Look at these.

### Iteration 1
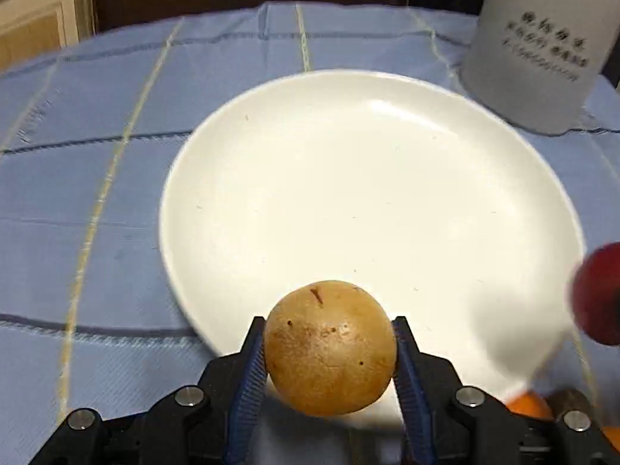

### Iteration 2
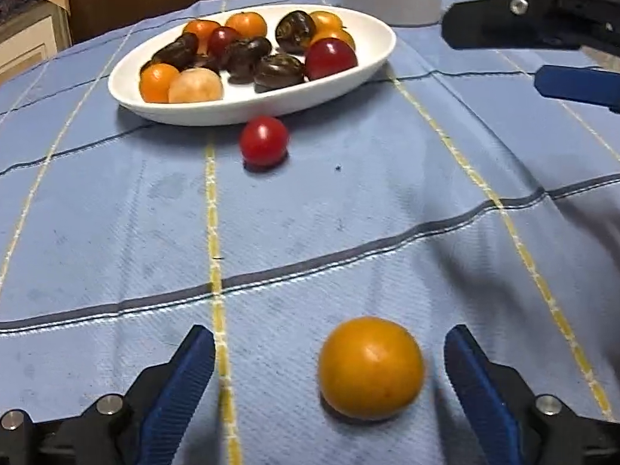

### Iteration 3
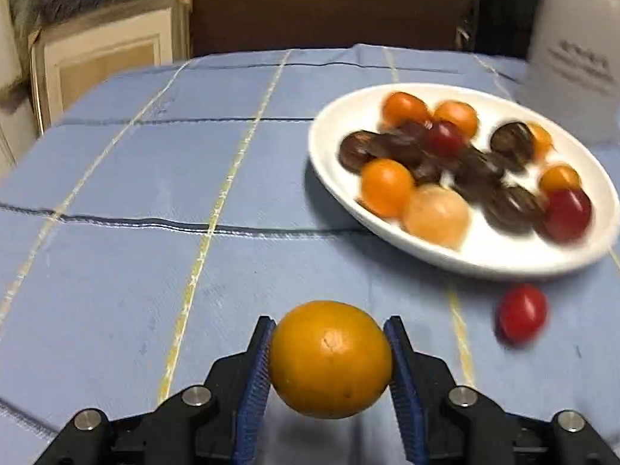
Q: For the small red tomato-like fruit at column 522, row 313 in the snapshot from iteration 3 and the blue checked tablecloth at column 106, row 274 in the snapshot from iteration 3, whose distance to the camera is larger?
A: the blue checked tablecloth
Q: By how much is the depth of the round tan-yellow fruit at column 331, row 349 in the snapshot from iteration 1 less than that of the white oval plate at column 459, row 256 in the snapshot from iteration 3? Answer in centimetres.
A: 8.7 cm
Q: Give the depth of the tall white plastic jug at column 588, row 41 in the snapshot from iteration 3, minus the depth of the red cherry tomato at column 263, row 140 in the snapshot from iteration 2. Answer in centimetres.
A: 8.2 cm
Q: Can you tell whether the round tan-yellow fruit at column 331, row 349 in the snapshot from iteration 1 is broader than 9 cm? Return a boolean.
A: false
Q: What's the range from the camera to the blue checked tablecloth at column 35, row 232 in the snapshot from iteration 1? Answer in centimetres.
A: 20.6 cm
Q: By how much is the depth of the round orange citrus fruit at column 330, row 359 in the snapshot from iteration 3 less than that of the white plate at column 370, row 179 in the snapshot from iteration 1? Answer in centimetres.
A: 15.7 cm
